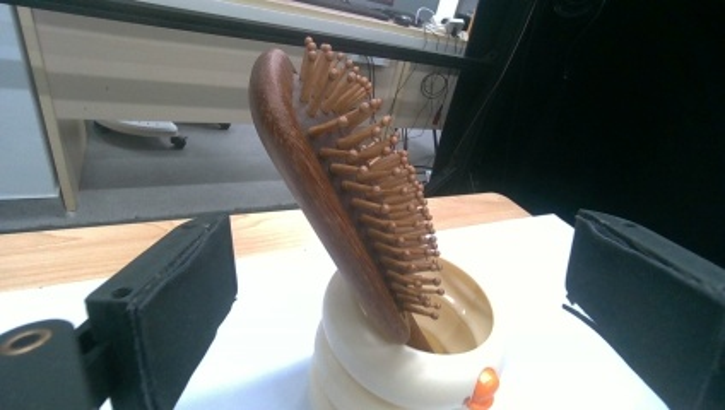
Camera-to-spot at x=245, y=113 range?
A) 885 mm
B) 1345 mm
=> B)
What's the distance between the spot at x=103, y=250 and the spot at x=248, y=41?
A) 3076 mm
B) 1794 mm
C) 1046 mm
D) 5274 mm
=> C)
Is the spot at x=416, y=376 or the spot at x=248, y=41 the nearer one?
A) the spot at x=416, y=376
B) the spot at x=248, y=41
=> A)
